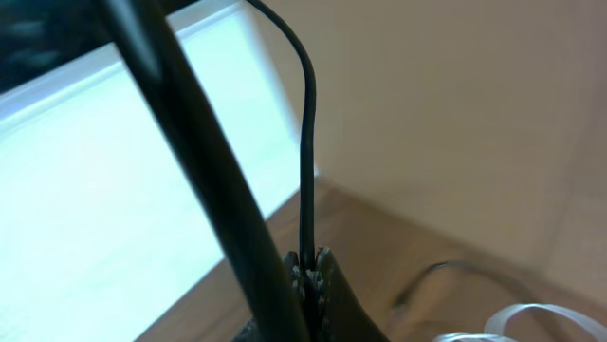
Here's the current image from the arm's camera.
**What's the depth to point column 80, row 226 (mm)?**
about 398 millimeters

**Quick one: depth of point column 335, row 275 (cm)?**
about 7.7 centimeters

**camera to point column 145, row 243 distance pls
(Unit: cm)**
about 46.4 centimeters

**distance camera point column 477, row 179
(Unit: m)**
about 0.351 meters

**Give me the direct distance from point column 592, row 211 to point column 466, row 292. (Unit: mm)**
about 182 millimeters

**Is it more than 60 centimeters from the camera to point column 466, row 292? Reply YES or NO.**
NO

